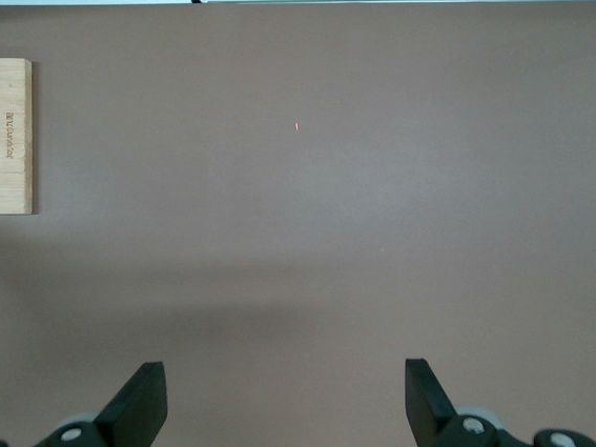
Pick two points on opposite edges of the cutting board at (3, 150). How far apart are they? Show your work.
True size ≈ 23.6 cm
Opposite edges: (3, 59), (3, 214)
Apparent size = 214 - 59 = 155 px
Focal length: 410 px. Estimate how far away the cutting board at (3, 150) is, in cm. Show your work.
Depth = focal length * true size / apparent size = 410 * 23.6 / 155 = 62.4 cm
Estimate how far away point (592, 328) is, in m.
0.624
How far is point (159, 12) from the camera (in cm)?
62.7
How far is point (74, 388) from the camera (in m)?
0.630
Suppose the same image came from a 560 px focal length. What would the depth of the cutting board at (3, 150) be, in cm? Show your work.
Depth = focal length * true size / apparent size = 560 * 23.6 / 155 = 85.3 cm
